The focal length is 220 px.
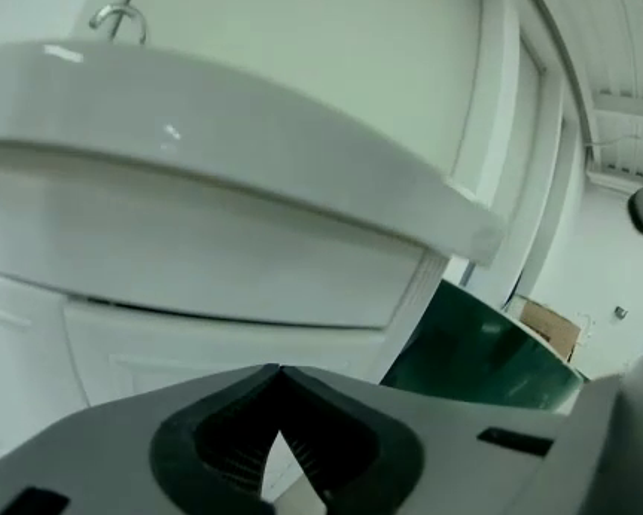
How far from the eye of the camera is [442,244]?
0.176 metres

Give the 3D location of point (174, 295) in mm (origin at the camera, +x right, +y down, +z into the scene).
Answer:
(-102, 27, 135)

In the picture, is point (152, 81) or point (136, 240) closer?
point (152, 81)

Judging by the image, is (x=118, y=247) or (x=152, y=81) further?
(x=118, y=247)

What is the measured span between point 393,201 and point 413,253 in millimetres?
94

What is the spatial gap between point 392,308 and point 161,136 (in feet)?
0.800

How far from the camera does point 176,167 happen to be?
81 mm

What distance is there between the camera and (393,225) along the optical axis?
14.6 cm

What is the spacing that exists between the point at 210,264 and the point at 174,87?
10.6 cm

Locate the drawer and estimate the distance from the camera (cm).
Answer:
(186, 356), 15.3 cm

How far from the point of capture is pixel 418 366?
658mm

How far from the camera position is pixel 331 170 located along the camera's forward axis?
0.113 metres

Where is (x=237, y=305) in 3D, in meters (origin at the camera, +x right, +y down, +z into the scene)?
(-0.063, 0.037, 0.160)

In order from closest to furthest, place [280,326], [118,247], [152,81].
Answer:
1. [152,81]
2. [118,247]
3. [280,326]

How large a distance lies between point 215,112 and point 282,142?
0.108ft

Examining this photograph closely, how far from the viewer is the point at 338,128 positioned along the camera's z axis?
0.348ft

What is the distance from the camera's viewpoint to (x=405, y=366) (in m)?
0.696

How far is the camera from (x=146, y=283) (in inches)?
4.81
